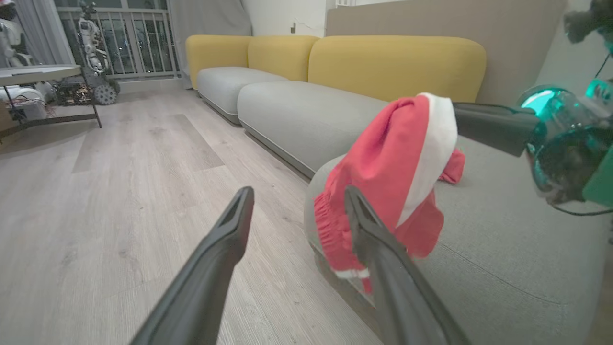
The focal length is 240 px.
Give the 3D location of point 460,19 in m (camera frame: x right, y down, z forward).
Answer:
(0.826, -0.764, 1.189)

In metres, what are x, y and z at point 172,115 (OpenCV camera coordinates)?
(-1.240, -0.463, 2.186)

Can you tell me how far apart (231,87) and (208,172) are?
82.9 cm

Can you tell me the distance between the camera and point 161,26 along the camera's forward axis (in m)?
3.256

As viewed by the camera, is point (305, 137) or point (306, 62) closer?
point (305, 137)

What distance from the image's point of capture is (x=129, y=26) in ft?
10.076

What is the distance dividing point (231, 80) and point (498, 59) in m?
1.726

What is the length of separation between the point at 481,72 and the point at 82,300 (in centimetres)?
172.0

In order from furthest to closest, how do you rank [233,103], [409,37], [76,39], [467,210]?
[76,39] > [233,103] > [409,37] > [467,210]

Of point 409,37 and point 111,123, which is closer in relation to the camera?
point 409,37

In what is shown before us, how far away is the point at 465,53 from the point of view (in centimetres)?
101.4

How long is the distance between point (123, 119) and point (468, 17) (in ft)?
8.686

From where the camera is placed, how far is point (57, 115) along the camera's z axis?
2.150m

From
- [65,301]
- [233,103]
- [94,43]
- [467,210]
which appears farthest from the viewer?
[94,43]

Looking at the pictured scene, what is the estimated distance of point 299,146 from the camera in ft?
3.700

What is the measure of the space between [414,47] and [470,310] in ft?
3.994

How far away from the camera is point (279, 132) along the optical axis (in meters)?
1.274

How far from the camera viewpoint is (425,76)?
3.763 ft

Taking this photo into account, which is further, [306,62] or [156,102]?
[156,102]

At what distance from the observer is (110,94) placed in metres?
2.548

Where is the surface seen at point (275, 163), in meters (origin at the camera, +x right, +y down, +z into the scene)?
(-0.171, -0.008, 1.381)

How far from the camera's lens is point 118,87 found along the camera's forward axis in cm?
289.0

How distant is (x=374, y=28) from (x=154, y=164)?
173.6 centimetres
